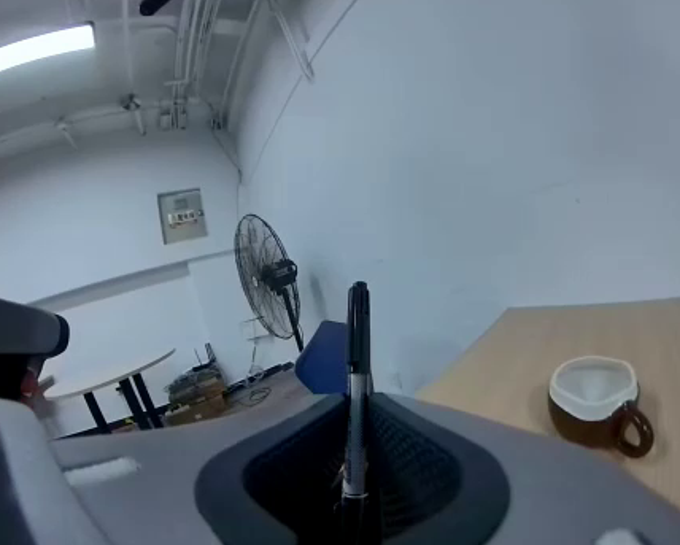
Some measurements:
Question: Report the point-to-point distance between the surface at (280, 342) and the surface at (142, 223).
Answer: roughly 2.04m

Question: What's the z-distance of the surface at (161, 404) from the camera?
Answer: roughly 2.09m

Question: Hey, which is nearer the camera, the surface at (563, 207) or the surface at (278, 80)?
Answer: the surface at (563, 207)

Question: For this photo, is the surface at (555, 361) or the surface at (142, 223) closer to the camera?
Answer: the surface at (555, 361)

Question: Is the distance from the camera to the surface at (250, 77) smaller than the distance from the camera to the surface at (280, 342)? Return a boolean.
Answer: true

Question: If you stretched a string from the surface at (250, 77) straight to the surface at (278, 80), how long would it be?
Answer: roughly 0.79m

